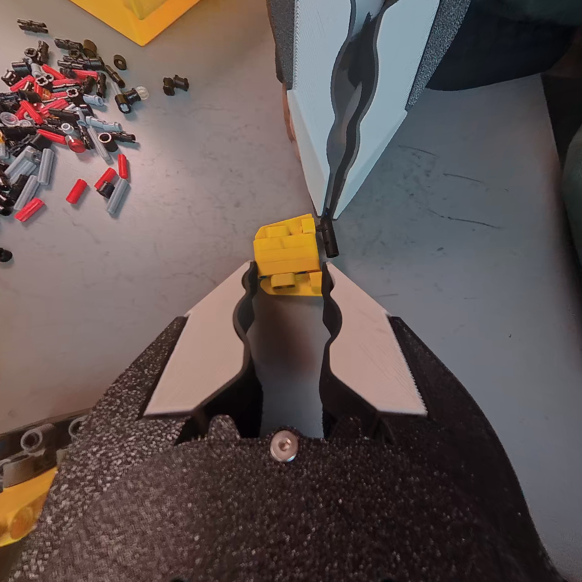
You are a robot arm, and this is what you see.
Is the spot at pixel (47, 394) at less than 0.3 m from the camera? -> yes
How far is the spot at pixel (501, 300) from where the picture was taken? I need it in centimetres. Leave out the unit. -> 16.9
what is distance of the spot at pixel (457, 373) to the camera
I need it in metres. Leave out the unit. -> 0.154
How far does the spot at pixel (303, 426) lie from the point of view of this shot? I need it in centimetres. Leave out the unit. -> 13.7
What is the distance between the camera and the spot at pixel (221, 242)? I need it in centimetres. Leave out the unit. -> 15.6
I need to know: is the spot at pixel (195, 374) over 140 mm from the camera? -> no
